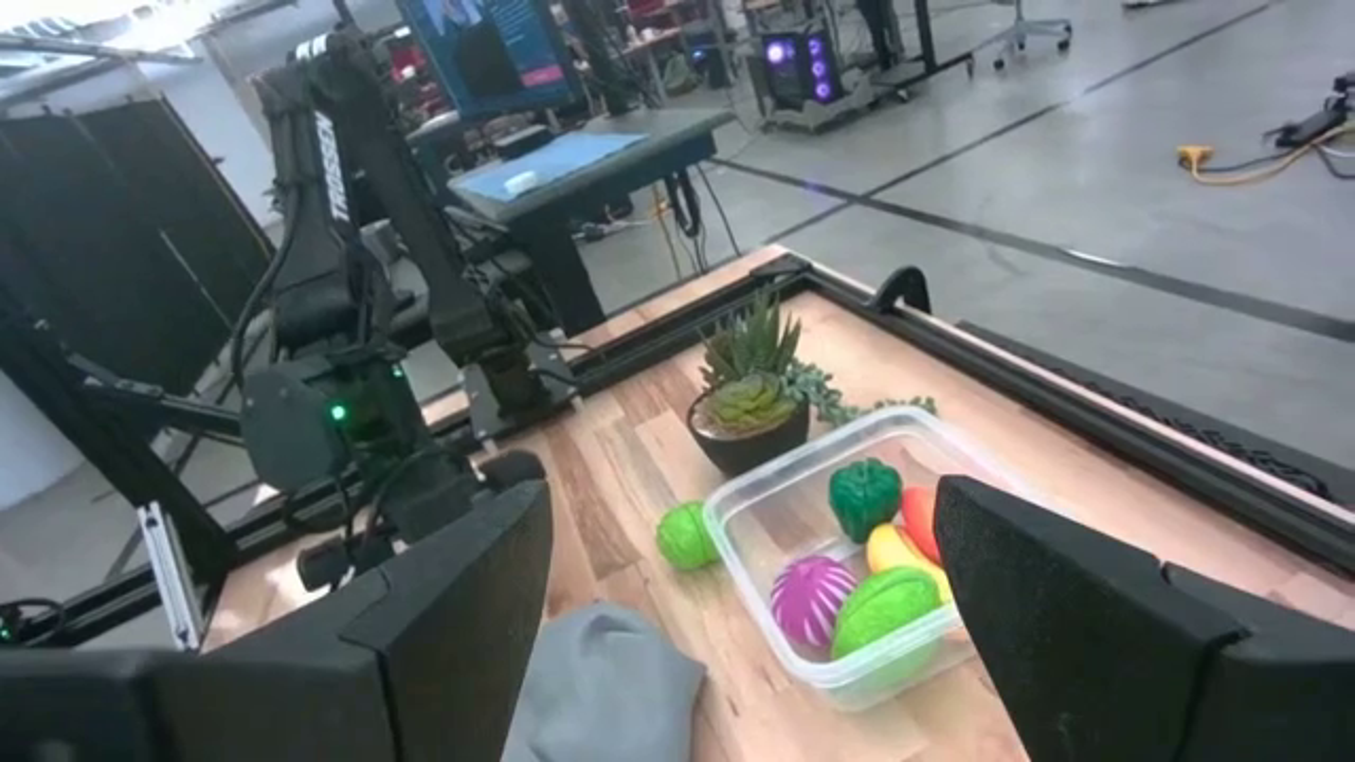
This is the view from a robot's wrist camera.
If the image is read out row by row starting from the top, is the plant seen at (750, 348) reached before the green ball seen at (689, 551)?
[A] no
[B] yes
[B]
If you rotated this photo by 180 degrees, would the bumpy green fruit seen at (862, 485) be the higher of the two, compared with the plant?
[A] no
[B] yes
[B]
